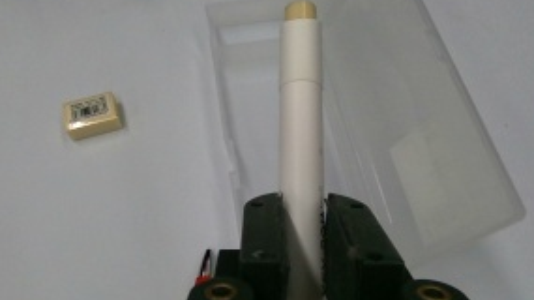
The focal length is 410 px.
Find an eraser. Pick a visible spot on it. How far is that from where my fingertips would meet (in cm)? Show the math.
Where the fingertips would meet: at (294, 220), depth ≈ 11.2 cm
Eraser: at (89, 115), depth ≈ 25.4 cm
Forward = object depth - fingertip depth = 25.4 - 11.2 = 14.2 cm
Right of the fingertips ≈ -11.7 cm
Down from the fingertips ≈ -5.7 cm
Total distance = sqrt(forward^2 + right^2 + down^2) = sqrt(14.2^2 + (-11.7)^2 + (-5.7)^2) = 19.3 cm
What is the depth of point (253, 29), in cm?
30.3
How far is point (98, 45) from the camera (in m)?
0.297
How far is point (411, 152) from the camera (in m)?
0.199
